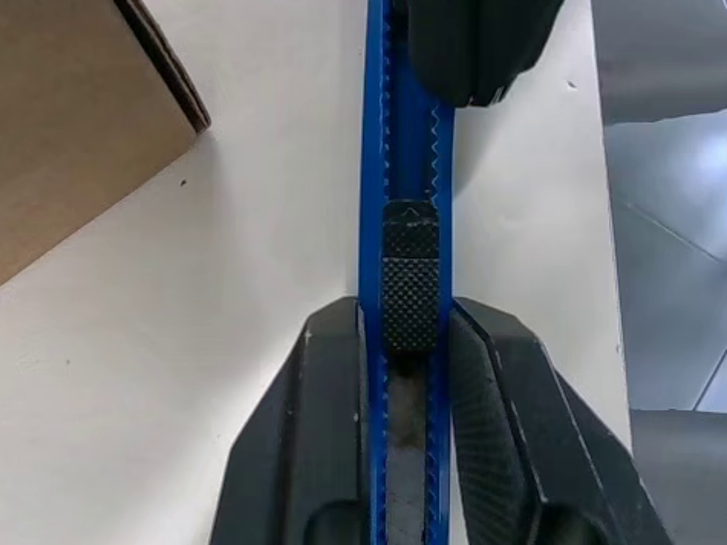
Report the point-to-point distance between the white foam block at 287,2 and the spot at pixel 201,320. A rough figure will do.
This image doesn't seem to have a white foam block in it.

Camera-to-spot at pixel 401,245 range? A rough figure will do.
Approx. 10 cm.

